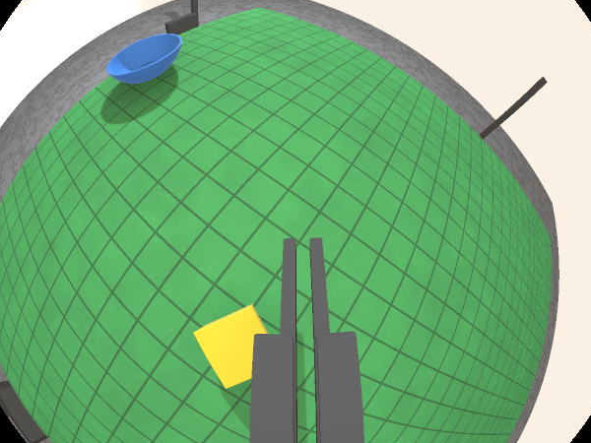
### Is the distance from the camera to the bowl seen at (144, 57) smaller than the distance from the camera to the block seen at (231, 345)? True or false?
false

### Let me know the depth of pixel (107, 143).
17.5 centimetres

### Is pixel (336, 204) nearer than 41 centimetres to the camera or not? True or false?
true

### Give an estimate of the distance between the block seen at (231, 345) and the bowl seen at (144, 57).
39.9 centimetres

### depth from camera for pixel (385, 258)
19.2 centimetres

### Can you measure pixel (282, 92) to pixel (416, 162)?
19.2 centimetres

